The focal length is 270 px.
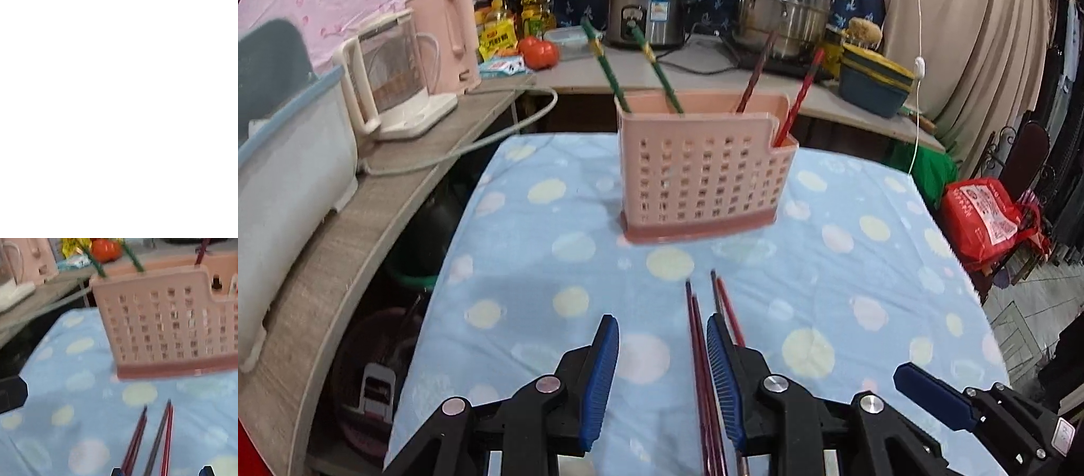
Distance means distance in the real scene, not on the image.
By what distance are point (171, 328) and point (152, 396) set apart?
87mm

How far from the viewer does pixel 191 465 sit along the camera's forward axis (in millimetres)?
240

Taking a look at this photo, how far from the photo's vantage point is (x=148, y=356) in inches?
14.04

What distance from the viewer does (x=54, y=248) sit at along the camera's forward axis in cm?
95.8

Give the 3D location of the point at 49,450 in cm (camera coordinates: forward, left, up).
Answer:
(30.7, 8.6, -10.8)

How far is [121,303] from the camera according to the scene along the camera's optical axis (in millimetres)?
320

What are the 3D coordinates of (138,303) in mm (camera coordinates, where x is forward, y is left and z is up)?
(314, -22, 63)

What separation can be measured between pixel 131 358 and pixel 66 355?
0.547 ft

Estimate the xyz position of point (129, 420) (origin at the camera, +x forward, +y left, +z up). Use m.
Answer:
(0.314, -0.011, -0.074)

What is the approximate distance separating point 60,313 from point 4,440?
463 mm

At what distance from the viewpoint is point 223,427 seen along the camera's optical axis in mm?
267

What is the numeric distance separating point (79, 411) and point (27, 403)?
10.4cm

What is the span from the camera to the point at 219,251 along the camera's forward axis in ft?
2.507

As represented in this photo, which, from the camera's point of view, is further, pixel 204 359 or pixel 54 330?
pixel 54 330

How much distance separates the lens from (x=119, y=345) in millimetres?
357

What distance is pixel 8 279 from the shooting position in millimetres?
669

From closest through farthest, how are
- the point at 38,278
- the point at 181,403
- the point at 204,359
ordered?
1. the point at 181,403
2. the point at 204,359
3. the point at 38,278

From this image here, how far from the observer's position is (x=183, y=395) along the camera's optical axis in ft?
1.063

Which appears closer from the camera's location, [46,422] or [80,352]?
[46,422]

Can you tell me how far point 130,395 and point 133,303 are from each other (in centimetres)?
11.8

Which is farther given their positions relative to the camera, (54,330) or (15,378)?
(54,330)

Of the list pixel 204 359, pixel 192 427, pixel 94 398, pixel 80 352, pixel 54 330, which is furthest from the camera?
pixel 54 330

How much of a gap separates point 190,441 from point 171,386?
0.092 metres
